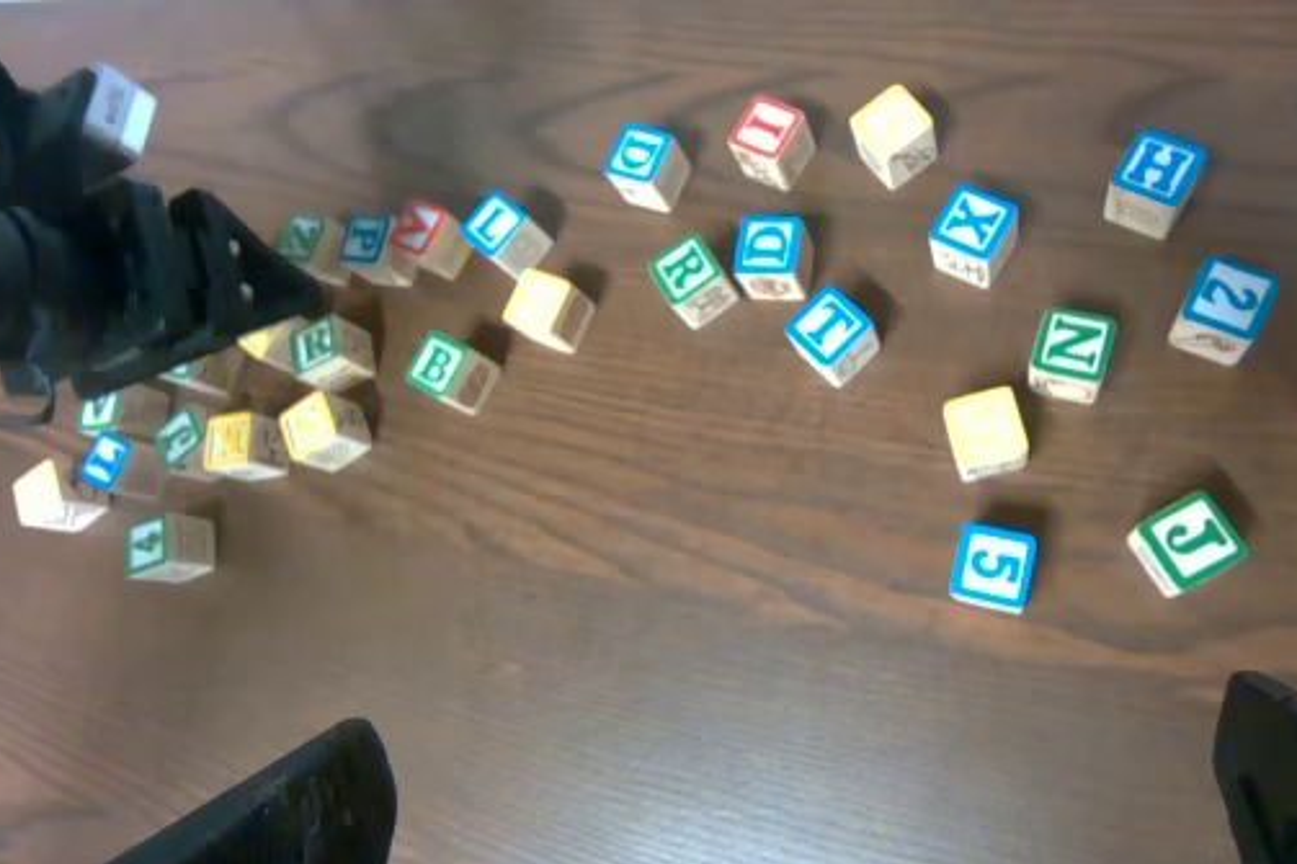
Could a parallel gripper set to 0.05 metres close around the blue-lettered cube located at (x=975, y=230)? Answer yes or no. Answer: yes
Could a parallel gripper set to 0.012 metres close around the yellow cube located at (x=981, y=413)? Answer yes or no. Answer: no
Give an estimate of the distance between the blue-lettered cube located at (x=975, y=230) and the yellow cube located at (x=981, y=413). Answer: approximately 0.09 metres
